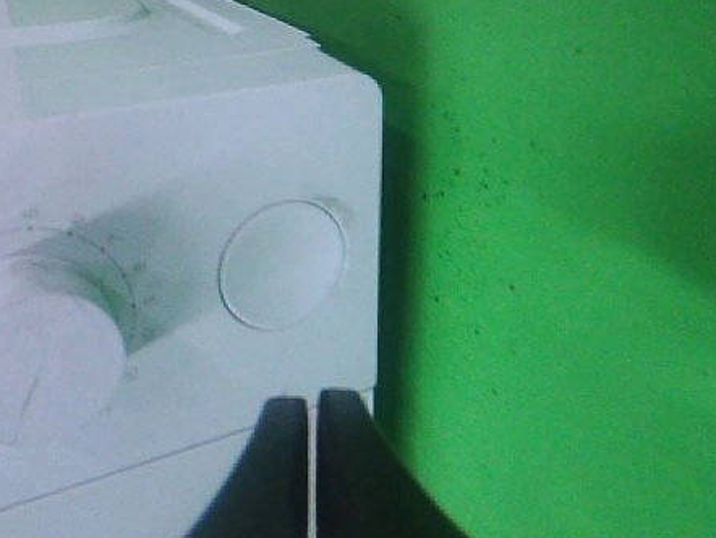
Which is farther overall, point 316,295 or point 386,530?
point 316,295

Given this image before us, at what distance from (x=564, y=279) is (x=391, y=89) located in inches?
3.01

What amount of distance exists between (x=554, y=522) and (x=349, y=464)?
0.117 metres

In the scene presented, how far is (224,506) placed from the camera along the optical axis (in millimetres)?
84

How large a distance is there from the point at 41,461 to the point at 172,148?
0.273ft

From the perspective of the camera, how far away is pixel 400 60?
8.48 inches

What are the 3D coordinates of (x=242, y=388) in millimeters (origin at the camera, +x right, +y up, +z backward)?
(-31, -31, -213)

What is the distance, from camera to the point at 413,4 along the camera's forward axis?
0.206 metres

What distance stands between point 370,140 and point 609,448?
0.288ft

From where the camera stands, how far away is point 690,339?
15.2 centimetres

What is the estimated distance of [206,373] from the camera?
0.673ft

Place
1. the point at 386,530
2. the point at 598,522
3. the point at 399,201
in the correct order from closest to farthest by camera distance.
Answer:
1. the point at 386,530
2. the point at 598,522
3. the point at 399,201

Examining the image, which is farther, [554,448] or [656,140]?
[554,448]

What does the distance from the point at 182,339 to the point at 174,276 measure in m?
0.018

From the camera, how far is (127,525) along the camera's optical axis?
21.6 centimetres

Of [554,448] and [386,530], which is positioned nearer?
[386,530]

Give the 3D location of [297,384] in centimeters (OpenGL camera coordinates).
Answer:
(-1.7, -3.2, -22.1)

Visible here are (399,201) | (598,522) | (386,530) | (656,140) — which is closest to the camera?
(386,530)

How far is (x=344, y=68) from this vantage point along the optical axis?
19.6 centimetres

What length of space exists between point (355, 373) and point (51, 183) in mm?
102

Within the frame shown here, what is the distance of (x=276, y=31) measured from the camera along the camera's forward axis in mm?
236

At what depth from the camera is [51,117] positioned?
16.3cm

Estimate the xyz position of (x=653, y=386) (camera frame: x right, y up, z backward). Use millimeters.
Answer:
(56, -22, -162)
